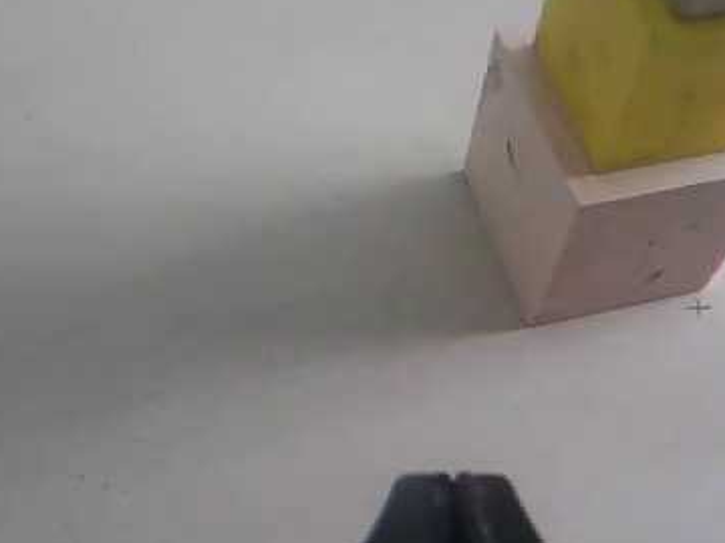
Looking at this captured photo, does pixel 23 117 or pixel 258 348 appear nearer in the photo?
pixel 258 348

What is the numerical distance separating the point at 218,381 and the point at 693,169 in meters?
0.177

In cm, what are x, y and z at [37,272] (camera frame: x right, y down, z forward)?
(-11.6, 0.0, 37.0)

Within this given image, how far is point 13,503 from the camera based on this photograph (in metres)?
0.322

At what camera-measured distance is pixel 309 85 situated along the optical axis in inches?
17.07

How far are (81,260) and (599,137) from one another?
0.192m

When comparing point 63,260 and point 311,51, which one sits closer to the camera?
point 63,260

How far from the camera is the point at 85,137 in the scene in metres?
0.407

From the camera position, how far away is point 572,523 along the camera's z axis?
330 mm

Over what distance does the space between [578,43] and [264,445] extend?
16.8 cm

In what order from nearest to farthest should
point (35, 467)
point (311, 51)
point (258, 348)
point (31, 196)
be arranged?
point (35, 467), point (258, 348), point (31, 196), point (311, 51)

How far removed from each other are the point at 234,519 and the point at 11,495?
69 mm

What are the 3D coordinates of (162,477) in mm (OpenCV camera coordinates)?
(-65, 67, 330)

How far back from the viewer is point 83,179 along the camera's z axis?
0.395m

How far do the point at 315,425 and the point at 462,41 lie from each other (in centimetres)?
20.6

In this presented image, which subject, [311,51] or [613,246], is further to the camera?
[311,51]

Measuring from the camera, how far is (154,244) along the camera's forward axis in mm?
381

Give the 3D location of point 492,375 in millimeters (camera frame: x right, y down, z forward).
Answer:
(48, 38, 360)

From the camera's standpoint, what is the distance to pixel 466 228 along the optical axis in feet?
1.305

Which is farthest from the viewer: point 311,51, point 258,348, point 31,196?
point 311,51

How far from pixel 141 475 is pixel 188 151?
0.454ft

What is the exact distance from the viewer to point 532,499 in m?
0.334

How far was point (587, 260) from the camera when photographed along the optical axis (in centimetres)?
33.9
